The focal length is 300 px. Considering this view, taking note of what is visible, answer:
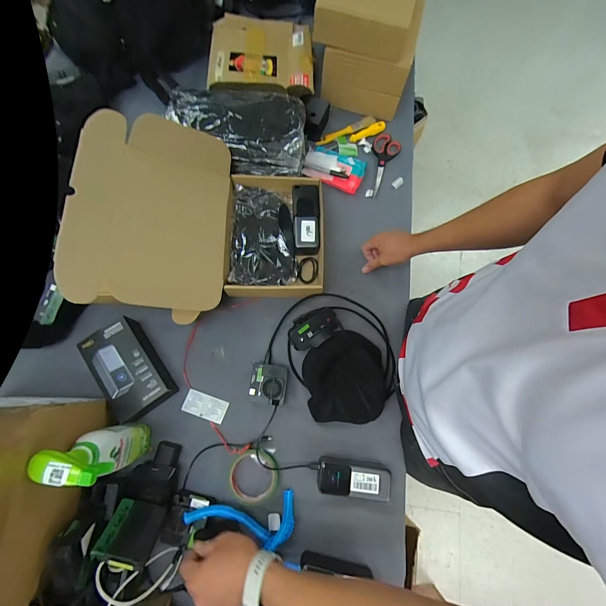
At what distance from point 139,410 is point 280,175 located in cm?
56.7

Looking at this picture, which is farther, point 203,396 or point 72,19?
point 72,19

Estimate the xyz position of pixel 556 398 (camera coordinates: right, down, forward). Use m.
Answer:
(0.167, 0.063, 0.199)

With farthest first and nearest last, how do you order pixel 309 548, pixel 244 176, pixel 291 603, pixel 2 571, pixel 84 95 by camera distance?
pixel 84 95
pixel 244 176
pixel 309 548
pixel 2 571
pixel 291 603

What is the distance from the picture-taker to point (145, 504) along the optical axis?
1.635ft

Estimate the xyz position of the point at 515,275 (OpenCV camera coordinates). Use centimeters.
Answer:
(18.8, -2.4, 26.7)

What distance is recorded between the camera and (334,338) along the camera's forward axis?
614mm

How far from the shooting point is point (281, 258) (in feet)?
2.22

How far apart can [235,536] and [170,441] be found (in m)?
0.24

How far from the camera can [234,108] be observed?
635 millimetres

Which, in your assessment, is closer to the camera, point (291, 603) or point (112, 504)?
point (291, 603)

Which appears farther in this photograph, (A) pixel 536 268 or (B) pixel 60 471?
(B) pixel 60 471

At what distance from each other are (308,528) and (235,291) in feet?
1.54

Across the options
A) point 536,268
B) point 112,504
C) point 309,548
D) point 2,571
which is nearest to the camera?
point 536,268

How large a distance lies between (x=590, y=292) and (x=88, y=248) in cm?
63.9

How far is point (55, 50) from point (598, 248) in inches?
50.12

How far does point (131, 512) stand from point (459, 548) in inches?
49.65

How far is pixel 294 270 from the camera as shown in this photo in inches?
26.83

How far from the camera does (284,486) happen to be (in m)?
0.57

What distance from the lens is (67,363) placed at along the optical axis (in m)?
0.63

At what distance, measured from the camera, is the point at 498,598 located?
1070 millimetres

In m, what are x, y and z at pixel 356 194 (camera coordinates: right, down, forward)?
(0.133, -0.269, 0.744)

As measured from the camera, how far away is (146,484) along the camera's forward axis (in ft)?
1.73
